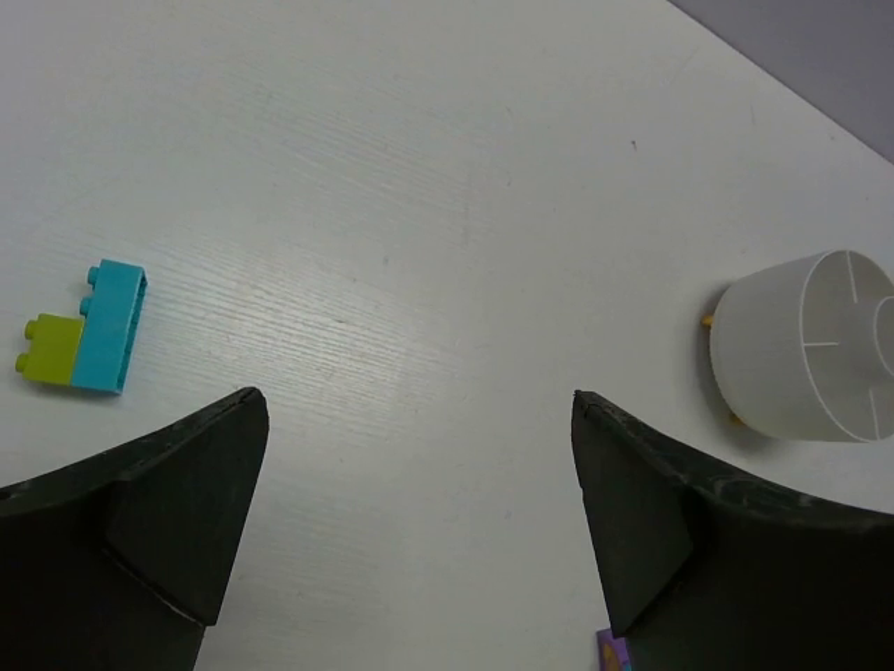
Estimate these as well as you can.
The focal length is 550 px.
**Seen from the camera, does the lime green lego located at (53, 336) appear closer or farther than the white divided dish located at (802, 329)?**
closer

**Seen in the photo, is the cyan lego located at (119, 285) positioned left or right of the white divided dish located at (802, 329)?**
left

**For a robot that picked up the white divided dish located at (802, 329), which way would it carry it to reach the lime green lego located at (53, 336), left or right in the frame?**
left

**Would the fingertips stop short of being level with the cyan lego located at (119, 285) if the gripper moved 7 in the way it points?**
Nope.

